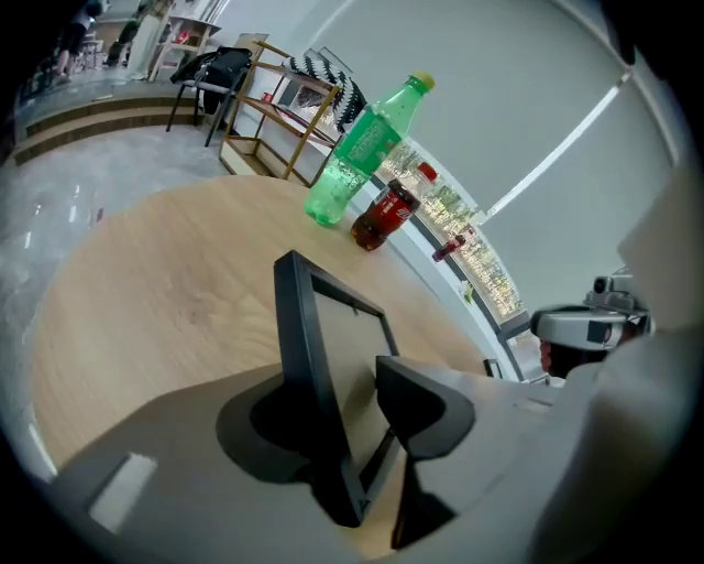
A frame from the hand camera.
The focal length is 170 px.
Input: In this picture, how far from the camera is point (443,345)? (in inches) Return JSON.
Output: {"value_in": 11}
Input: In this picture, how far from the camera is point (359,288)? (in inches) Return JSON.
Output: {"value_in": 9}
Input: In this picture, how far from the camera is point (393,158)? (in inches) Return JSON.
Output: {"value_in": 38}
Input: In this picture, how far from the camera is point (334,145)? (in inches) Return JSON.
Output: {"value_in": 29}
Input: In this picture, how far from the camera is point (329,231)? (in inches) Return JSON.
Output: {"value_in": 10}
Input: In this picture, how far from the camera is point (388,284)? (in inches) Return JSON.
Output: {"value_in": 10}
